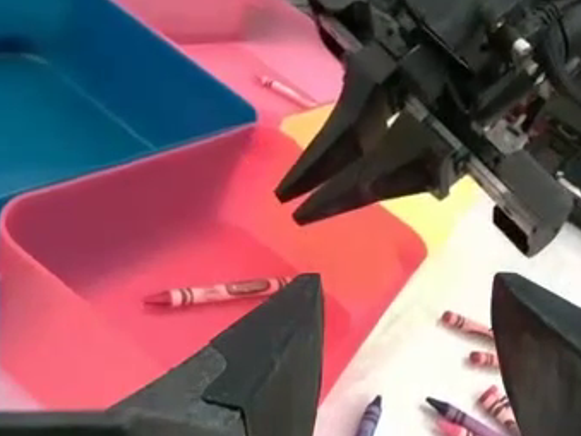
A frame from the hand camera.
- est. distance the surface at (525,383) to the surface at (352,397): 22 centimeters.
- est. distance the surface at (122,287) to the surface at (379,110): 16 centimeters.
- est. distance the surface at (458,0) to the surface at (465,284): 28 centimeters.
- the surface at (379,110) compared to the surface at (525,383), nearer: The surface at (525,383).
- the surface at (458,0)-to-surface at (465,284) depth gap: 22 centimeters.
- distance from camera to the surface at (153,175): 28 centimeters.
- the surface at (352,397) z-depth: 30 centimeters.
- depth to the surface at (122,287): 29 centimeters.
